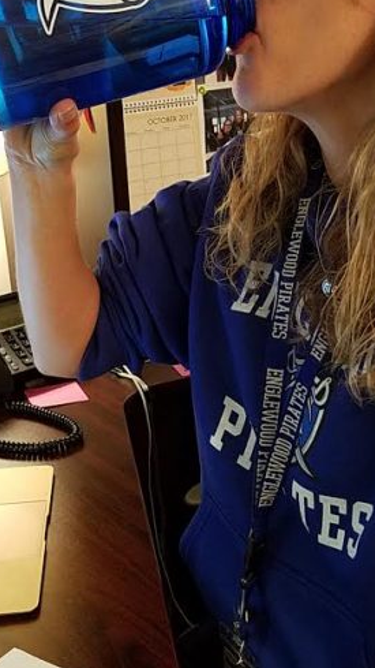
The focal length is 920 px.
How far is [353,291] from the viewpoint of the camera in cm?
78

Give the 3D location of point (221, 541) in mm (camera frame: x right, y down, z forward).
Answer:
(35, 214, 947)

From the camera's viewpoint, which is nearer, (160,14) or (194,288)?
(160,14)

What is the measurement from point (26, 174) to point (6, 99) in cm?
17

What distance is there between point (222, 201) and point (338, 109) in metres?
0.21

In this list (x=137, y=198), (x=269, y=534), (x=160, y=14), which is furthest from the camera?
(x=137, y=198)

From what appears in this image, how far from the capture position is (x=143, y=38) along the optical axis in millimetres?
745

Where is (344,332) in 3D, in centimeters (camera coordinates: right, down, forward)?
(13, 0, 78)

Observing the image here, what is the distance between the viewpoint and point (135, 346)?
1036 mm

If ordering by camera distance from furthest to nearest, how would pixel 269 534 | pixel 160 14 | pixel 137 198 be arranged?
pixel 137 198
pixel 269 534
pixel 160 14

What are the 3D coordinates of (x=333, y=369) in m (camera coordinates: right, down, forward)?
(0.13, 0.03, 0.81)

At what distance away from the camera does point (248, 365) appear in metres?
0.90

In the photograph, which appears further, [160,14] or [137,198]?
[137,198]

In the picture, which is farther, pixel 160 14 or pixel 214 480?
pixel 214 480

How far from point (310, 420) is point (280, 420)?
3 centimetres

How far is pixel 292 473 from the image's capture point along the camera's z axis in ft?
2.76

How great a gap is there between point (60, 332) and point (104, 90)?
0.29 m

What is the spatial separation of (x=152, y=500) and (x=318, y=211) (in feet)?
1.87

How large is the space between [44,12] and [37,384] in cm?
68

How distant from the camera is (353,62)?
77 centimetres

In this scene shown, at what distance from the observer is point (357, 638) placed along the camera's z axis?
81cm

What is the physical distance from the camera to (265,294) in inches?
35.8

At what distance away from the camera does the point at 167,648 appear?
2.53 ft
